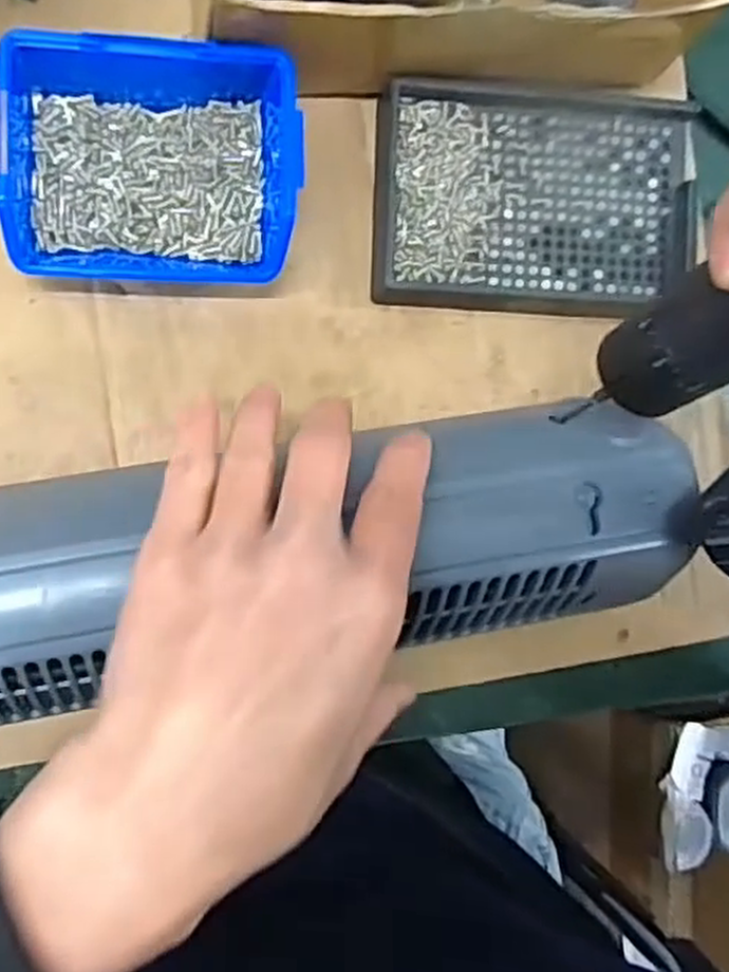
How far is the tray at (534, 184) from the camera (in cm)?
36.6
